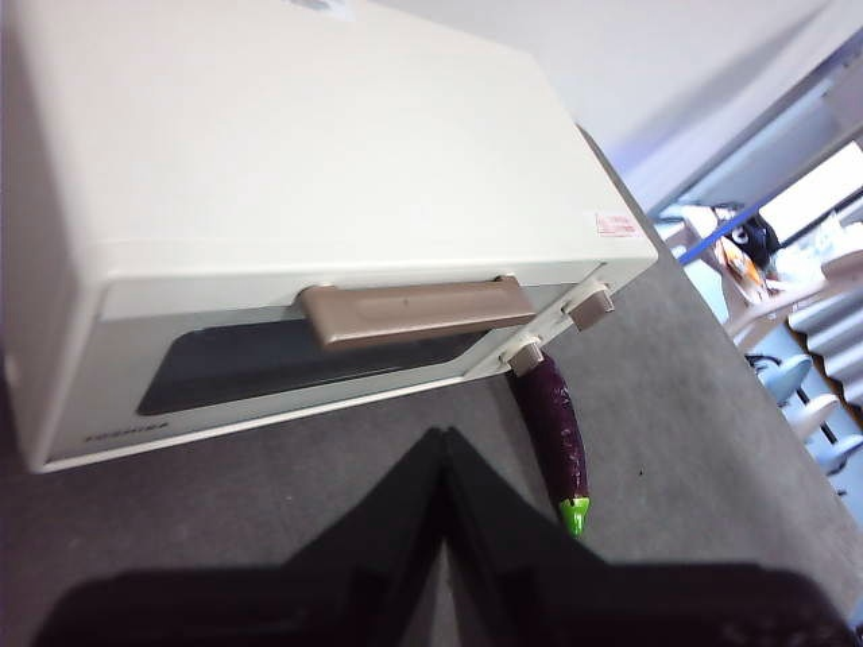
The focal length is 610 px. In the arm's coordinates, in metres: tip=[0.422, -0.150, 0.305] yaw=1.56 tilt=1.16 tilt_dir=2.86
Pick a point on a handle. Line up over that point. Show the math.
Handle: pixel (379, 316)
Spot straight below the gripper: (300, 590)
Offset right in the image ≈ 0.020 m
Offset up in the image ≈ 0.119 m
Image right, in the arm's axes = (cos(yaw), sin(yaw)) = (cos(1.56), sin(1.56)) = (0.011, 1.000)
Image up, in the arm's axes = (-sin(yaw), cos(yaw)) = (-1.000, 0.011)
Move = offset right × image right + offset up × image up = 0.020 × (0.011, 1.000) + 0.119 × (-1.000, 0.011) = (-0.119, 0.021) m
Target = tip + move = (0.422, -0.150) + (-0.119, 0.021) = (0.303, -0.129) m
Distance to move = √((-0.119)² + 0.021²) = 0.121 m
Already lined up (within 0.02 m)? 0.121 ≥ 0.02, so no
